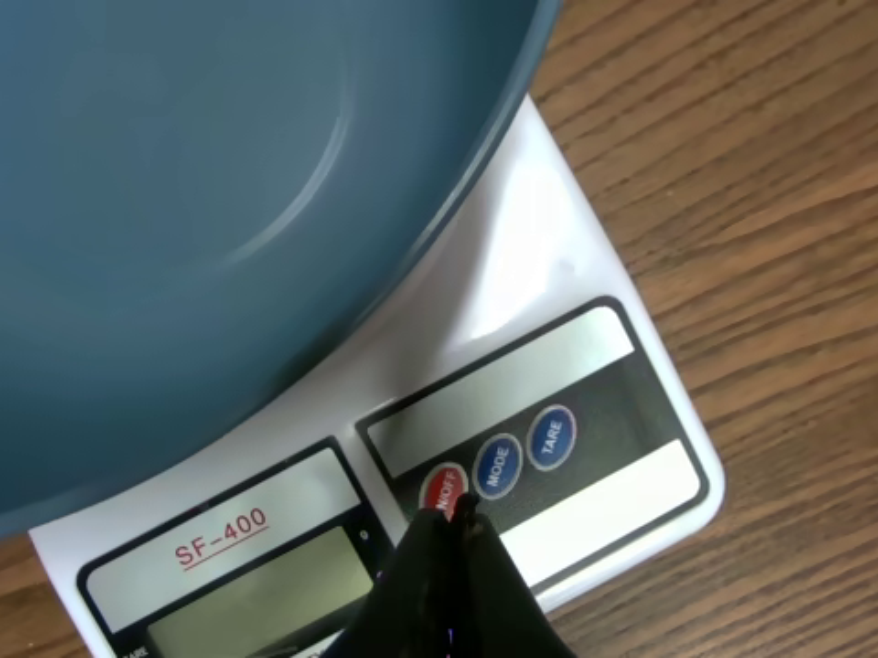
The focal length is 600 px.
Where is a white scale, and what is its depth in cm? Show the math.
Pixel: (500, 392)
Opposite edges: (70, 615), (639, 300)
Span in pixels = √((639 - 70)² + (615 - 300)²) = 650 px
Physical span ≈ 15.1 cm
Depth = focal length · physical span / span in pixels = 600 · 15.1 / 650 = 13.9 cm
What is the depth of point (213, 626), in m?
0.137
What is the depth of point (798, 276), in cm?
16.2
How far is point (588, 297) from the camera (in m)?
0.140
